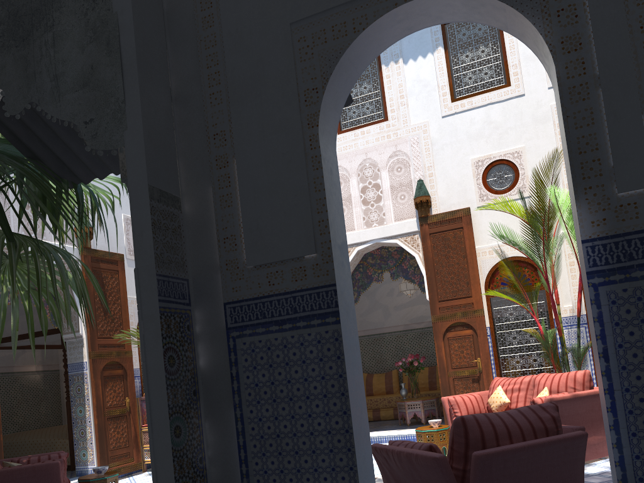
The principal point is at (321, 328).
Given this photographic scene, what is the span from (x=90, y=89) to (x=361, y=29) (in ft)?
2.93

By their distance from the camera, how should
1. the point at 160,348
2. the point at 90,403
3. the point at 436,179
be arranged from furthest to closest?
1. the point at 436,179
2. the point at 90,403
3. the point at 160,348

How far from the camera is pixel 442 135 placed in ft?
20.6

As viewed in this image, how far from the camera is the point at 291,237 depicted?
181 centimetres

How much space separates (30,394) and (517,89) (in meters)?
7.83

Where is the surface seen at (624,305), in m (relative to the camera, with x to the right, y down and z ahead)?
(0.79, -0.06, 1.45)

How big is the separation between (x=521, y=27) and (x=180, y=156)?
119 centimetres

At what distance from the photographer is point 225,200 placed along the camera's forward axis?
6.28 ft

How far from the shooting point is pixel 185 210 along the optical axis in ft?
6.54

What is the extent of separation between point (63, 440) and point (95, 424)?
1040mm

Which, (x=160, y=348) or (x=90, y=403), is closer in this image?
(x=160, y=348)

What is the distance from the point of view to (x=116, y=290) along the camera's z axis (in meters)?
6.26

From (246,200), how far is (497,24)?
36.3 inches

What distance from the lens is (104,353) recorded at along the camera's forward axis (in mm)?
5987

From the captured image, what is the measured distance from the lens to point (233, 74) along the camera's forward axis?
1.91 metres

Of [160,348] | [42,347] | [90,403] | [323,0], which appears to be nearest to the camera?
[160,348]

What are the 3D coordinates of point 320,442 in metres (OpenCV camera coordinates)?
(-0.01, 0.36, 1.76)

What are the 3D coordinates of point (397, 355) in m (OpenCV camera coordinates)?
(1.19, 0.42, 8.75)

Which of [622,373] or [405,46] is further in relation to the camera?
[405,46]

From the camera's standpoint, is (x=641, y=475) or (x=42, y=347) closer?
(x=641, y=475)

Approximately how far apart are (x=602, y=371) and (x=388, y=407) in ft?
22.0

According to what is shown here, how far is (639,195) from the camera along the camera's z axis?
1.44 meters

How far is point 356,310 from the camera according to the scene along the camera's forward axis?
9024 millimetres
